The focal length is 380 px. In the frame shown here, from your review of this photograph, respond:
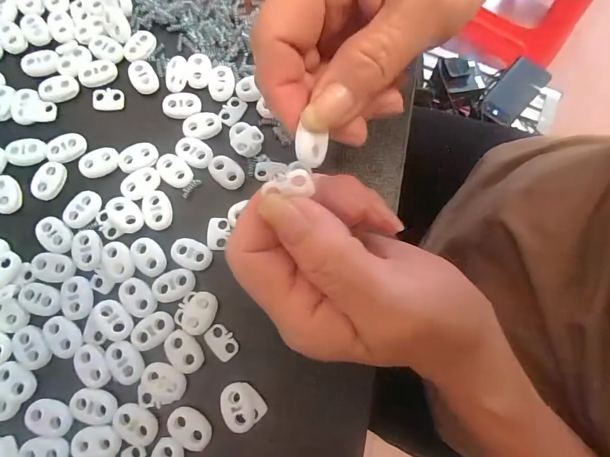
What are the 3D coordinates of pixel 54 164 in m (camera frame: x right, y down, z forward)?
(-0.144, -0.037, 0.215)

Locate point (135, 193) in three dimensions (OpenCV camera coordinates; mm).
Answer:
(-95, -20, 212)

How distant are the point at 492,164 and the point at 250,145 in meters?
0.291

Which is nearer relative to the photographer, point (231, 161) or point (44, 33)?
point (231, 161)

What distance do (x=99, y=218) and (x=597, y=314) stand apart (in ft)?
0.961

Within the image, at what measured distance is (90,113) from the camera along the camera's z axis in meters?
0.228

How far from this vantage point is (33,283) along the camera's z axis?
198mm

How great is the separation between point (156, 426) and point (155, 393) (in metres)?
0.015

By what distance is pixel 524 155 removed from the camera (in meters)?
0.390

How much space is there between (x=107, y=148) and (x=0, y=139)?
0.213 feet

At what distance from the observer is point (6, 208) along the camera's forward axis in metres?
0.209

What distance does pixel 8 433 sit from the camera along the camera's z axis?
0.592 feet

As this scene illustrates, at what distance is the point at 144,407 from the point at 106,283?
66 millimetres

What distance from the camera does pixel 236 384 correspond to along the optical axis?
0.187 m

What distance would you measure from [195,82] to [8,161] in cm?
11.6

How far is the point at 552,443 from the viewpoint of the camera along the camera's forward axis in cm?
19.2

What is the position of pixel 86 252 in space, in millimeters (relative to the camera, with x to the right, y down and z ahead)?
(-118, 13, 202)

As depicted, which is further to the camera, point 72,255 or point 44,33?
point 44,33

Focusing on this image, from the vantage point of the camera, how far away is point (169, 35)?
242 millimetres

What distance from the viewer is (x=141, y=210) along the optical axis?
0.208 meters

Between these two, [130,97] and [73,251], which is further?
[130,97]
